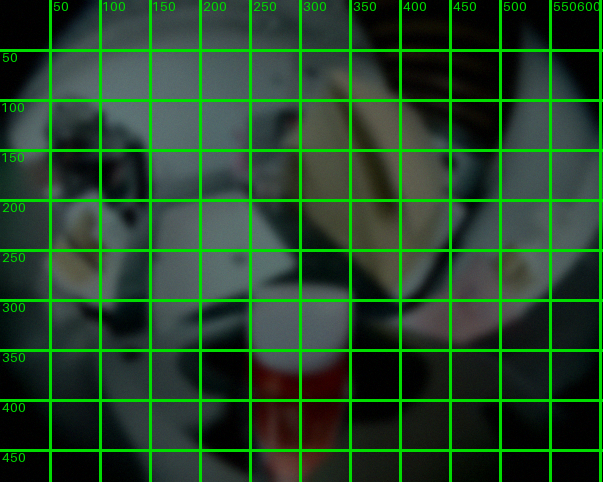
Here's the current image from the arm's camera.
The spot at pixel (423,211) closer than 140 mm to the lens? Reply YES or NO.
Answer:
NO
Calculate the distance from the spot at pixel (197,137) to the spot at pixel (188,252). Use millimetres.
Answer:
~1875 mm
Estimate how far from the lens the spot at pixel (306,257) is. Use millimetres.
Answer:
~295 mm
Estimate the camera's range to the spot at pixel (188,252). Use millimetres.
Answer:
~413 mm
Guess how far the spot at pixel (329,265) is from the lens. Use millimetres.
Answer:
~287 mm
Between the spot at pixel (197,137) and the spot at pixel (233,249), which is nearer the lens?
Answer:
the spot at pixel (233,249)
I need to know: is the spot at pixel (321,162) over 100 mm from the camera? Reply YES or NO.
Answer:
YES
